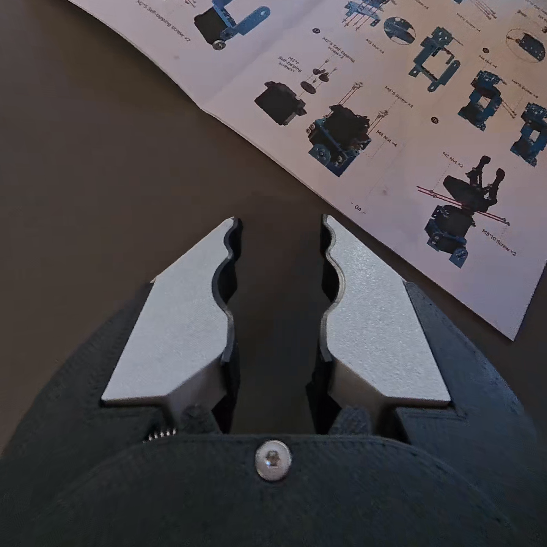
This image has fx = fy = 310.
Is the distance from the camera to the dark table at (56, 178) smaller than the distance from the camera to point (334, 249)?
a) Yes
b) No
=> b
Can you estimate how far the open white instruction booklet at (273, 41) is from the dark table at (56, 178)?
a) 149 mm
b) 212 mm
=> a
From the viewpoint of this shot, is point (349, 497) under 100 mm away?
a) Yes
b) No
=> a
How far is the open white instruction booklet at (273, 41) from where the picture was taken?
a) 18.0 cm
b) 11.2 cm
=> a
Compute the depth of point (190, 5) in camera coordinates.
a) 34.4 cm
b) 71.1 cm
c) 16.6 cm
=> c
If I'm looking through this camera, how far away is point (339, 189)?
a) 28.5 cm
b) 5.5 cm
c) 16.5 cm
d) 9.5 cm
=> c
